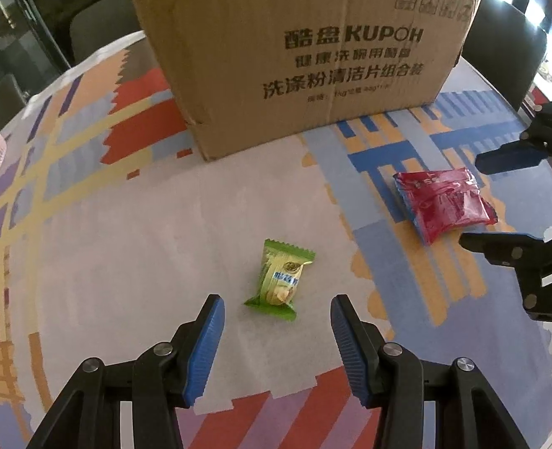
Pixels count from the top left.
How much is the distance from the patterned tablecloth located at (112, 243) to the point at (175, 285), in inches?
2.7in
Of the patterned tablecloth located at (112, 243) and the point at (194, 387), which has the smaller depth?
the point at (194, 387)
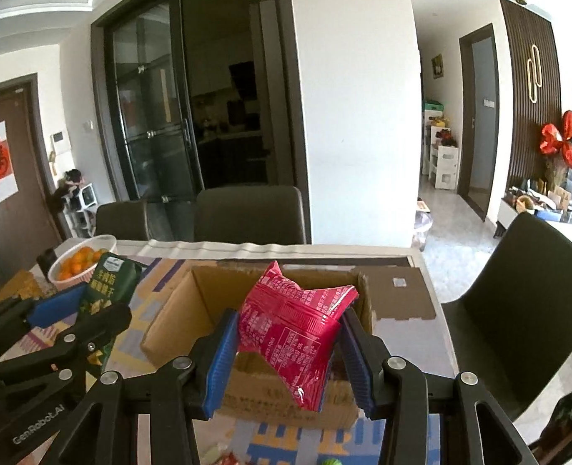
How much is the distance from the crumpled red snack packet located at (293, 329) to the green packet located at (110, 283), in inches?
4.8in
Of the green packet located at (110, 283) and the point at (126, 70), which has the smaller depth?
the green packet located at (110, 283)
